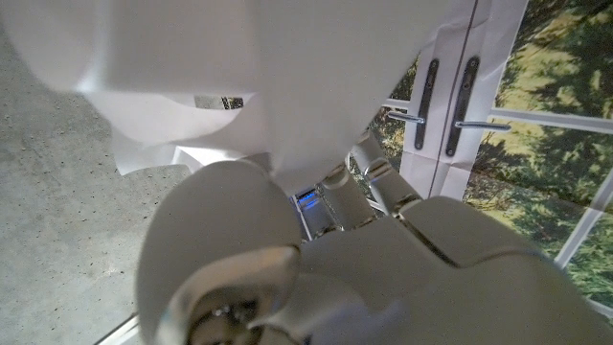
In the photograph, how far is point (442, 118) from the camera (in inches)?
12.39

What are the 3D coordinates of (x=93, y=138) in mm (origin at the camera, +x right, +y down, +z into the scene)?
(-613, -105, 628)

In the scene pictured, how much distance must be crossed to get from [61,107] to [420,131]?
874 millimetres

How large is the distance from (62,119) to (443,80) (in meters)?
0.893

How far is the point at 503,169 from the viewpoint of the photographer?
284mm

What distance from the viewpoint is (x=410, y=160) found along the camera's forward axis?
37.3 centimetres

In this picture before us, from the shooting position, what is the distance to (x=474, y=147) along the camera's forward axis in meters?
0.300

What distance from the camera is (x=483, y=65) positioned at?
264 millimetres

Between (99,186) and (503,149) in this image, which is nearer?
(503,149)

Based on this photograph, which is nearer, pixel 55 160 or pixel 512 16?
pixel 512 16

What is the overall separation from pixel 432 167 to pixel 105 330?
1114 mm

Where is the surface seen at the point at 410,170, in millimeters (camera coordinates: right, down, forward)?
(194, -12, 380)

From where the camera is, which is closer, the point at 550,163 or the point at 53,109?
the point at 550,163

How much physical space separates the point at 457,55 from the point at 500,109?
84 mm

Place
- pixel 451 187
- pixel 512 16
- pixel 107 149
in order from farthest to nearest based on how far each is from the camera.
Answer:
pixel 107 149 > pixel 451 187 > pixel 512 16

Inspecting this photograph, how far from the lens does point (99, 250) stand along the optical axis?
693mm

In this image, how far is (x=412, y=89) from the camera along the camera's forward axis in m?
0.333

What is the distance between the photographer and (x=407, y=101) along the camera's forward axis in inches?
13.54

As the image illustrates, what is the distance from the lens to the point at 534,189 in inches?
10.56

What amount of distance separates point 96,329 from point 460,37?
120.3 cm

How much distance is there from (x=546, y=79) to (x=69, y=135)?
981 mm

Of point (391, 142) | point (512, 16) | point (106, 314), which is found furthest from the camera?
point (106, 314)

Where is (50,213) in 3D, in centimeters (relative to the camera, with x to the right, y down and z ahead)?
(-70.1, 9.2, 59.6)
